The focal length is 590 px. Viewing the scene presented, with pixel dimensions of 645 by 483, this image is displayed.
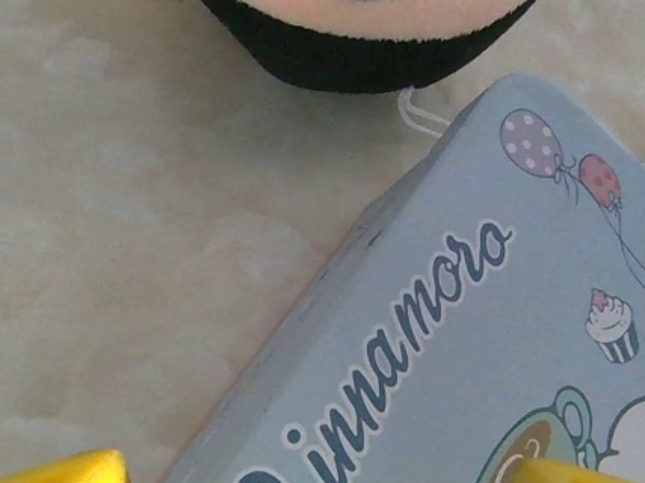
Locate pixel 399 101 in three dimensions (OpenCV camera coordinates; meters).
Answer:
(0.026, -0.047, 0.204)

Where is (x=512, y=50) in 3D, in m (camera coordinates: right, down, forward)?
(0.080, -0.080, 0.252)

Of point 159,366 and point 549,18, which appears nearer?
point 159,366

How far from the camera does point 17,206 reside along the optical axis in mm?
166

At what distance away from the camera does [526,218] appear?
0.425ft

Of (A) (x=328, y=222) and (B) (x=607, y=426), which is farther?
(A) (x=328, y=222)

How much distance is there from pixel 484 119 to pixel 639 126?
17.1 cm

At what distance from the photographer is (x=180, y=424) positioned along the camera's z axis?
0.16 m

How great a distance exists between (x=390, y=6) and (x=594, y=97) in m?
0.15

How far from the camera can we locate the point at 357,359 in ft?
0.35

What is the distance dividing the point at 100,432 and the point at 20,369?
27 millimetres

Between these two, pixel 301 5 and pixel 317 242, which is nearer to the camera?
pixel 301 5

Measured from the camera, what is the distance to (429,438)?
10.8 centimetres

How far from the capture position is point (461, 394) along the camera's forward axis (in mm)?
112

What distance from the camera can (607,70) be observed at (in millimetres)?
269

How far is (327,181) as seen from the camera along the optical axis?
20.3 cm

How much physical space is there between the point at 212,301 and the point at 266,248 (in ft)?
0.08

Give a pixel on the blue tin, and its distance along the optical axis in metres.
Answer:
(476, 355), 0.116 metres
